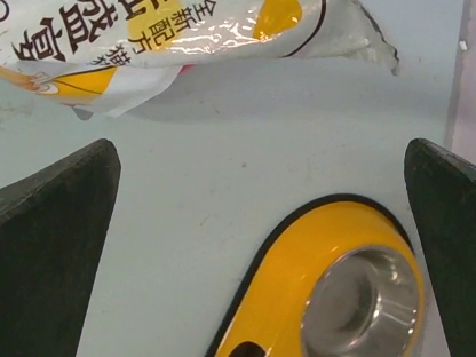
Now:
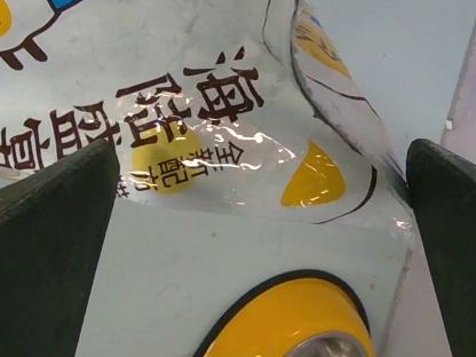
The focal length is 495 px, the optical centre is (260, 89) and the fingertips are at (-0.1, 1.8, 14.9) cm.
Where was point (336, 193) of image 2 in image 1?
[296, 19]
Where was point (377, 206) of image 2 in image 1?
[334, 26]
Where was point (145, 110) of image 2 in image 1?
out of view
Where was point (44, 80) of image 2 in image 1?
out of view
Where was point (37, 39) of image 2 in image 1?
out of view
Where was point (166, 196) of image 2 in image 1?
[159, 53]
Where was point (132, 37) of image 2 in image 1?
out of view
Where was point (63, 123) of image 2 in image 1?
[70, 15]
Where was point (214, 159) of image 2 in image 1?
[193, 14]
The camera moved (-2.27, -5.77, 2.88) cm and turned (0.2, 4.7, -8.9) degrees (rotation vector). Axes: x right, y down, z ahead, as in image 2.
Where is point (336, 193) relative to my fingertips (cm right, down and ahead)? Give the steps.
Same point in image 1: (296, 19)
Lens distortion: small
With the camera's turn undone = (296, 19) rotated by (-0.2, -4.7, 8.9) degrees = (266, 24)
Shift in y = 24 − 193 = -169 px
Pixels from centre = 24 − 89 = -65 px
Depth = (focal length × move down − pixels from centre × move ahead) ÷ shift = (495 × (-5.77) − (-65) × 2.88) ÷ (-169) = (-2856.15 − (-187.2)) ÷ (-169) = -2668.95 ÷ (-169) = 15.8 cm
Right of the camera = (x − centre x) × depth ÷ focal length = (336 − 260) × 15.8 ÷ 495 = 2.4 cm
Down from the camera = (y − centre y) × depth ÷ focal length = (193 − 89) × 15.8 ÷ 495 = 3.3 cm
From the fingertips = (right, down, depth) − fingertips = (2.4, 3.3, 15.8) − (-0.1, 1.8, 14.9) = (2.5, 1.5, 0.9) cm
Between the fingers? maybe
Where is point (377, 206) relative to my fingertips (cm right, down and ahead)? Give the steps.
Same point in image 1: (334, 26)
Lens distortion: small
With the camera's turn undone = (334, 26) rotated by (-0.2, -4.7, 8.9) degrees = (302, 37)
Shift in y = 37 − 206 = -169 px
Pixels from centre = 37 − 89 = -52 px
Depth = (focal length × move down − pixels from centre × move ahead) ÷ shift = (495 × (-5.77) − (-52) × 2.88) ÷ (-169) = (-2856.15 − (-149.76)) ÷ (-169) = -2706.39 ÷ (-169) = 16.0 cm
Right of the camera = (x − centre x) × depth ÷ focal length = (377 − 260) × 16.0 ÷ 495 = 3.8 cm
Down from the camera = (y − centre y) × depth ÷ focal length = (206 − 89) × 16.0 ÷ 495 = 3.8 cm
From the fingertips = (right, down, depth) − fingertips = (3.8, 3.8, 16.0) − (-0.1, 1.8, 14.9) = (3.9, 2.0, 1.1) cm
Between the fingers? no
